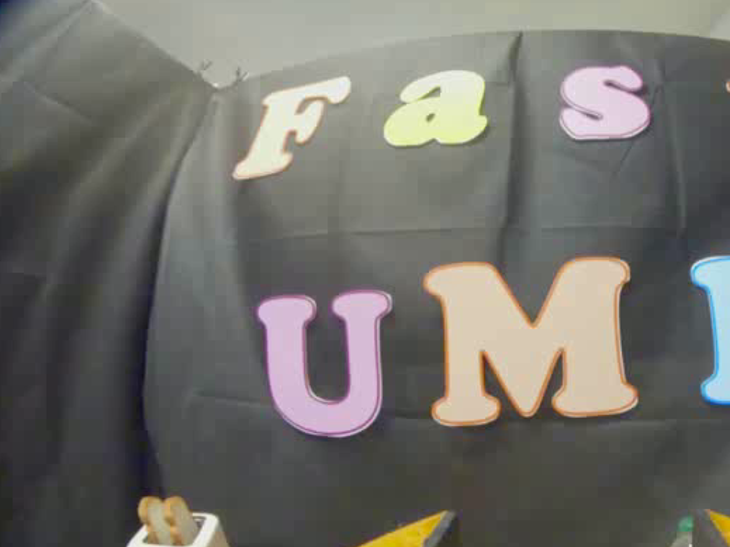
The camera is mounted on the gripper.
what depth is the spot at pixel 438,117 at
approx. 1086 mm
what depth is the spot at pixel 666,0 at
approx. 1818 mm
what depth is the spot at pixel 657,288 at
approx. 727 mm
